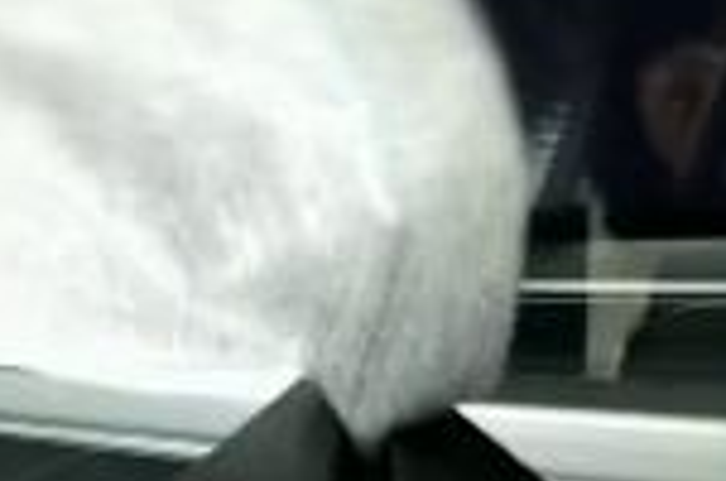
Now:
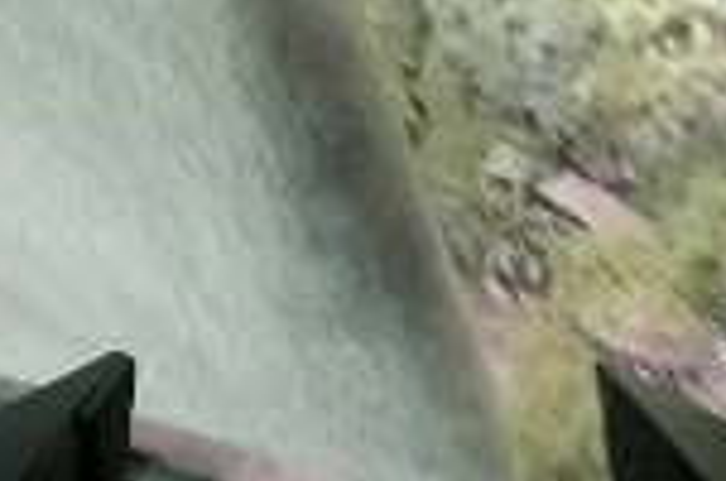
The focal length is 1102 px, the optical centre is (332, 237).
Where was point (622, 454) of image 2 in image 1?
on the gripper
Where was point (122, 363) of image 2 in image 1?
on the gripper
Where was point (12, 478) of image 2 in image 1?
on the gripper
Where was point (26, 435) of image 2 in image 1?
on the gripper
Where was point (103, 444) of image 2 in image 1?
on the gripper
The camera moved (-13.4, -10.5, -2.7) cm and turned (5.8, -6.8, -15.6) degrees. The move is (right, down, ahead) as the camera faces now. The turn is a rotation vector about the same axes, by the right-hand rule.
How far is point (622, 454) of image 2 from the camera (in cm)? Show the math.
In image 1: it moves with the camera, so can't triangulate
Depth by eye ~ 15.5 cm
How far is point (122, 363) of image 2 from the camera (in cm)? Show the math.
In image 1: it moves with the camera, so can't triangulate
Depth by eye ~ 16.4 cm
